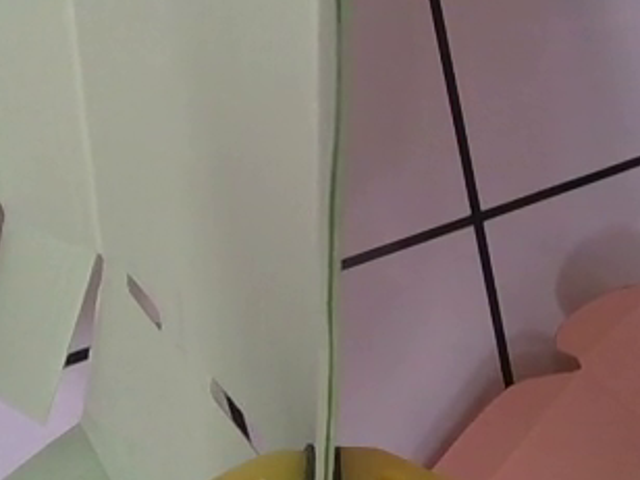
Give the depth of the spot at pixel (512, 474) relative to the camera.
0.305 m
How far apart, point to point, are the spot at pixel (512, 474) and the spot at pixel (345, 341)?
0.083 m
The spot at pixel (69, 323) or the spot at pixel (497, 177): which one is farther away from the camera?
the spot at pixel (497, 177)
Is the spot at pixel (518, 341) less than 0.2 m away from where the picture was taken? Reply YES or NO.
NO
